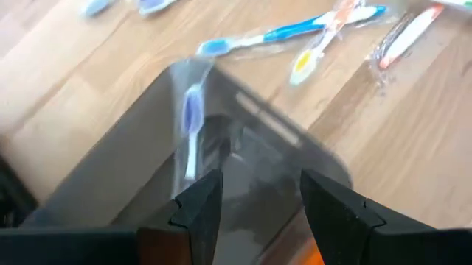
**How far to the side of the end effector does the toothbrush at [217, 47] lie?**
3.2 centimeters left

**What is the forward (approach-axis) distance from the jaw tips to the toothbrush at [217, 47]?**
Approximately 16.4 centimeters

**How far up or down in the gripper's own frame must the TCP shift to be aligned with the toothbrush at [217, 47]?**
5.6 centimeters up

